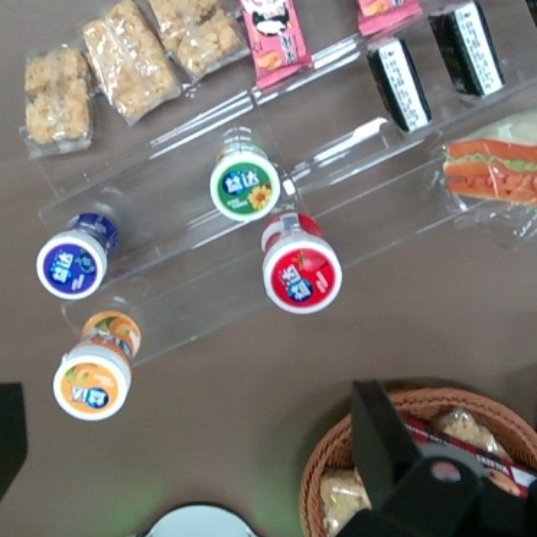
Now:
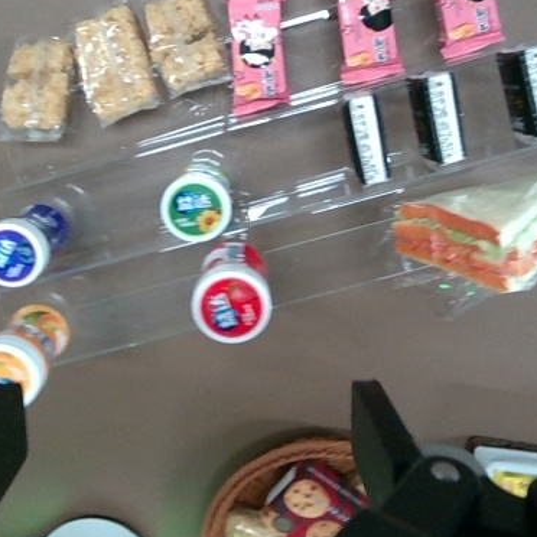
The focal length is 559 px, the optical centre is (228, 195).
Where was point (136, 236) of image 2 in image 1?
[183, 226]
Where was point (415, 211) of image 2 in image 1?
[464, 148]
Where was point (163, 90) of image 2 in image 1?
[184, 76]
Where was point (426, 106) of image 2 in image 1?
[457, 40]
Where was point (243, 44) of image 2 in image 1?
[255, 14]
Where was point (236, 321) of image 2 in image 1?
[310, 290]
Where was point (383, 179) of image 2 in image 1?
[424, 123]
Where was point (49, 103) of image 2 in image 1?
[73, 111]
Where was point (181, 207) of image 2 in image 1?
[230, 188]
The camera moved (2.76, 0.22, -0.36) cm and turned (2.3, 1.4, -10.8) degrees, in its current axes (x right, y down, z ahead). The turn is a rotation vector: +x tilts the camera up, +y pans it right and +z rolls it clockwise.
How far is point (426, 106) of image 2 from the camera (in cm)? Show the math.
Same point in image 1: (457, 40)
Lens distortion: small
Without the rotation = (457, 40) rotated by (-2.3, -1.4, 10.8) degrees = (462, 109)
Disparity in x = 462 - 426 = 36 px
Pixels from centre = 462 - 228 = 234 px
Depth = (focal length * move right - pixels from centre * move ahead) / disparity = (559 * 2.76 - 234 * (-0.36)) / 36 = (1542.84 - (-84.24)) / 36 = 1627.08 / 36 = 45.2 cm
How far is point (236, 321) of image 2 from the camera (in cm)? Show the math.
Same point in image 1: (310, 290)
Lens distortion: small
Without the rotation = (310, 290) rotated by (-2.3, -1.4, 10.8) degrees = (275, 325)
Disparity in x = 275 - 236 = 39 px
Pixels from centre = 275 - 228 = 47 px
Depth = (focal length * move right - pixels from centre * move ahead) / disparity = (559 * 2.76 - 47 * (-0.36)) / 39 = (1542.84 - (-16.92)) / 39 = 1559.76 / 39 = 40.0 cm
